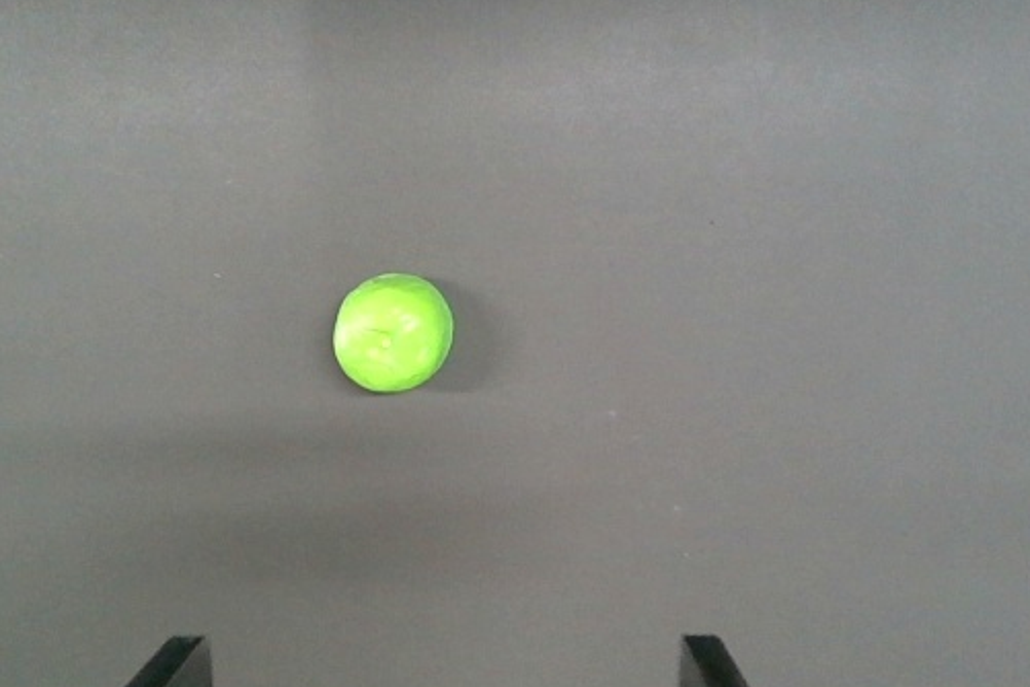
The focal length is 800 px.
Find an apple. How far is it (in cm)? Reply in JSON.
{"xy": [395, 332], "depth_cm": 49.2}
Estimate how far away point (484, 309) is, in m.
0.553
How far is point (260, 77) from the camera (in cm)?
52.0
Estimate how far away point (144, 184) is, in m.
0.539
